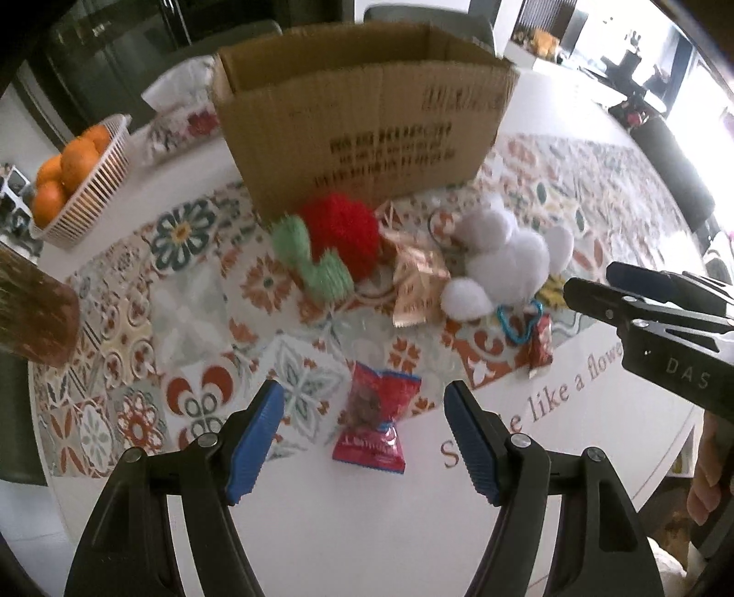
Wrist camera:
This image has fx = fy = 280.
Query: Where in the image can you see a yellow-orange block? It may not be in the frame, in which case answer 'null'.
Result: null
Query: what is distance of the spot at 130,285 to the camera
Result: 9.6 in
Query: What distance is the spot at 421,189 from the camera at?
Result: 10.6 in
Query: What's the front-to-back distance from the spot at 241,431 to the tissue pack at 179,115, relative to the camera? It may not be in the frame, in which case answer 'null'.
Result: 6.8 in
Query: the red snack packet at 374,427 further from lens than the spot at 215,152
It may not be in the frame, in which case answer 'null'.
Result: no
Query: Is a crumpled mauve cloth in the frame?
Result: no
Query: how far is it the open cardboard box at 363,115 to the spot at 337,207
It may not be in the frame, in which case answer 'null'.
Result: 2.8 in
